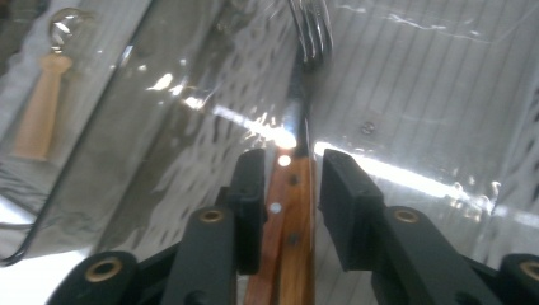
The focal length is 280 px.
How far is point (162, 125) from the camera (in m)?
0.160
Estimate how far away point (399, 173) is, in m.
0.159
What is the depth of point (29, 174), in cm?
20.6
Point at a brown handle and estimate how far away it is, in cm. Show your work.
Position in the image: (34, 135)
Edges: (28, 158), (56, 55)
Size in pixels = sqrt((56 - 28)^2 + (158 - 55)^2) = 107 px
Physical size ≈ 7.9 cm
Distance from the camera = focal length * physical size / size in pixels = 280 * 7.9 / 107 = 20.7 cm
